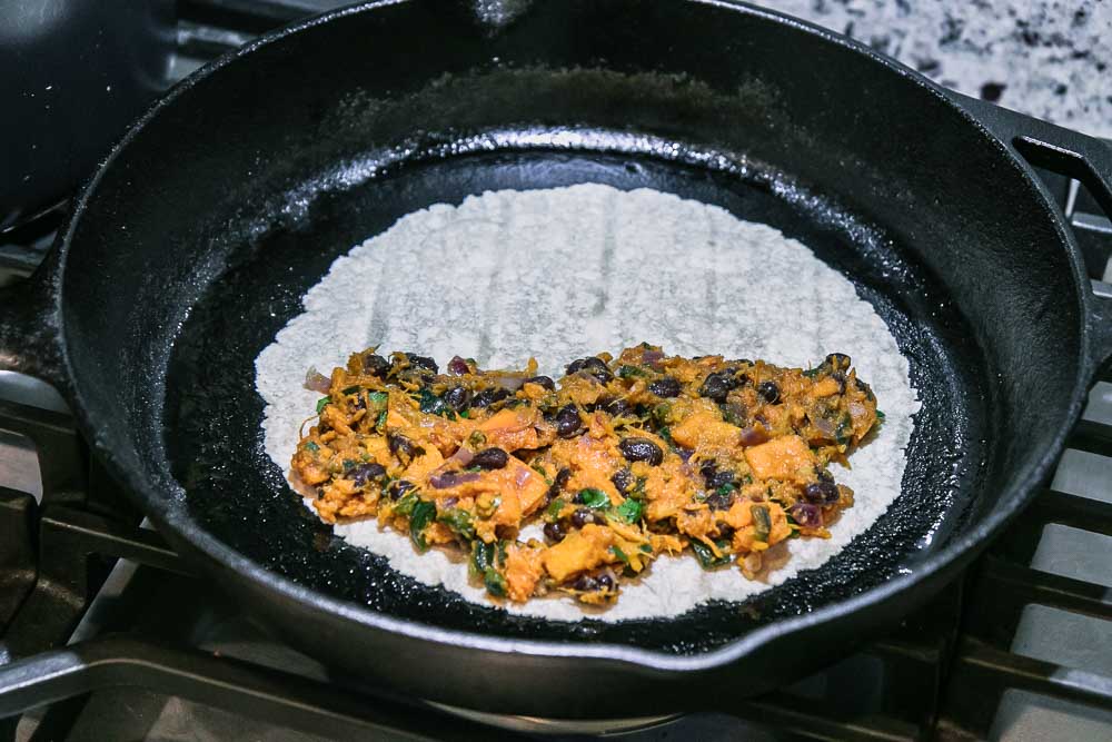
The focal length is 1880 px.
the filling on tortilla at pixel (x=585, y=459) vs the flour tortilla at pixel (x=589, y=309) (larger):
the flour tortilla
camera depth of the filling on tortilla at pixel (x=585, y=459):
21 inches
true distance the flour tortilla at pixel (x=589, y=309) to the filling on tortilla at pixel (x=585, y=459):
3 inches
